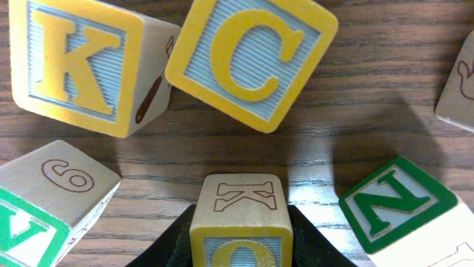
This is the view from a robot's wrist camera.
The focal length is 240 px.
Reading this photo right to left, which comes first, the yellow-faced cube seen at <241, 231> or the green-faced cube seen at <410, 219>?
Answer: the green-faced cube
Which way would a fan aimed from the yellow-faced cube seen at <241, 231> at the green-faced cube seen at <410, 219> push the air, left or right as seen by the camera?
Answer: right
